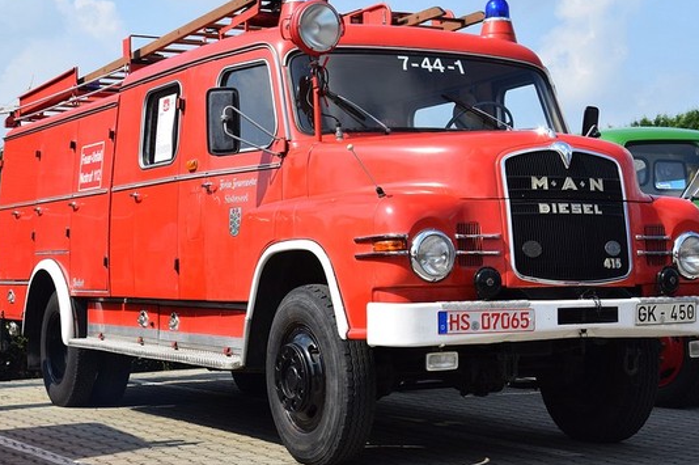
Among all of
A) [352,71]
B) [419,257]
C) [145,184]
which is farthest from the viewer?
[145,184]

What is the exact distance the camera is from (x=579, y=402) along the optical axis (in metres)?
8.22

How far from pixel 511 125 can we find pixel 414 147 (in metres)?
1.34

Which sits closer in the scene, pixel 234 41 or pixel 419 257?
pixel 419 257

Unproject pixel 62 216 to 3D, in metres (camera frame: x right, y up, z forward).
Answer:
(-2.59, 0.14, 11.20)

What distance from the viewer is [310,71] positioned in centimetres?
787

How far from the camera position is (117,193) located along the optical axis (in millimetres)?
10007

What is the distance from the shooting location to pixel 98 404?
441 inches

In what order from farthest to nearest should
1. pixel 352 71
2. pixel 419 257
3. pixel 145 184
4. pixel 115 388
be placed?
pixel 115 388
pixel 145 184
pixel 352 71
pixel 419 257

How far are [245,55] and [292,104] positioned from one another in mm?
737

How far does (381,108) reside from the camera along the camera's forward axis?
7836mm

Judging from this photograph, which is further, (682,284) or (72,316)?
(72,316)

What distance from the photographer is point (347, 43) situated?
8.06m

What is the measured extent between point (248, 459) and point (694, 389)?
4008 mm

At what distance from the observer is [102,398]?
36.8ft

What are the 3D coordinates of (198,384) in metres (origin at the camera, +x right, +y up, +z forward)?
(-1.61, -1.62, 13.22)

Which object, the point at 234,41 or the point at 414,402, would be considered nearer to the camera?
the point at 234,41

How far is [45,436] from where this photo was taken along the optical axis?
895 centimetres

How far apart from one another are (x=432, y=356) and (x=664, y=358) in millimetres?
3855

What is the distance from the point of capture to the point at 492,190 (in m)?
6.82

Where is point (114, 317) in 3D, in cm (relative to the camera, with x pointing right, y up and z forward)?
(-193, -70, 1023)

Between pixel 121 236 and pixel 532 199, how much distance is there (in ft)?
13.6

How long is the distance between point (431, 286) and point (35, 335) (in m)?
6.26
